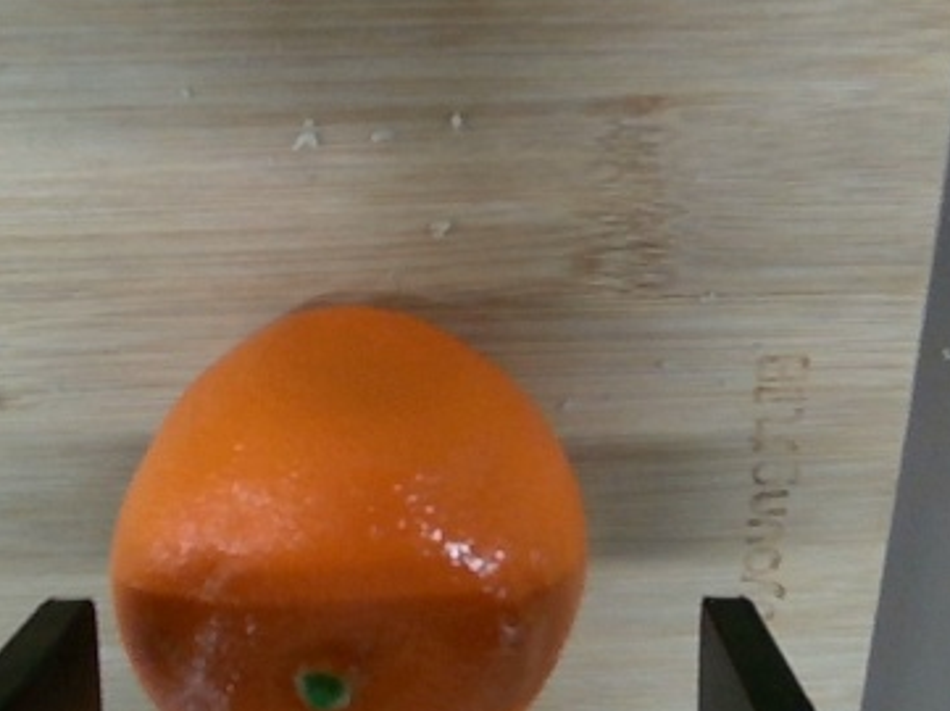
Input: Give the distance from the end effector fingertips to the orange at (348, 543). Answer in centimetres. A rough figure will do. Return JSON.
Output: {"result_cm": 3}
